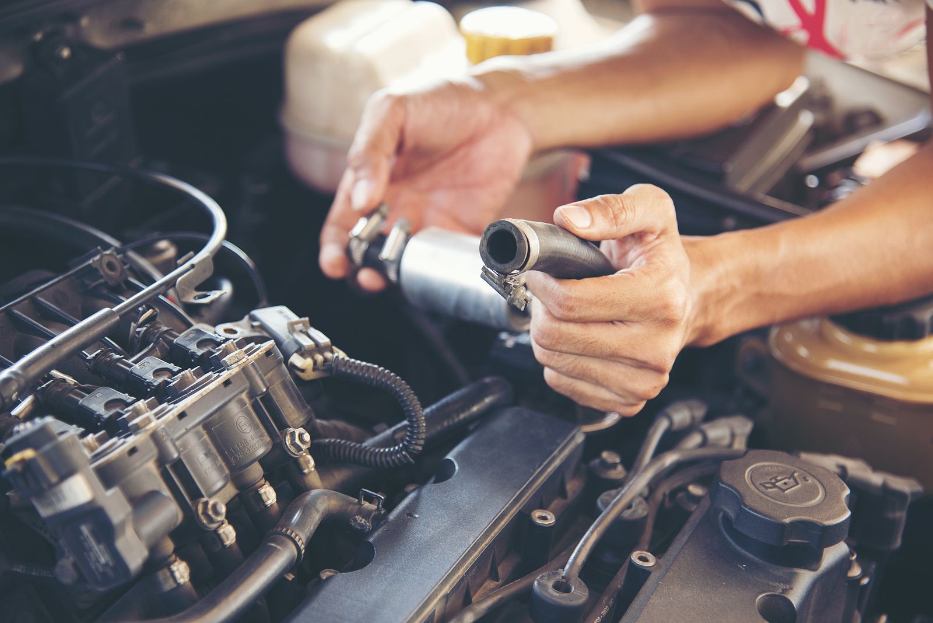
the oil filler cap near (x=783, y=500) tip-to-tip length = 0.06 m.
real length of the yellow reservoir cap near (x=507, y=32) = 0.07 m.
the yellow reservoir cap near (x=507, y=32) ↔ the oil filler cap near (x=783, y=500) distance = 0.49 m.
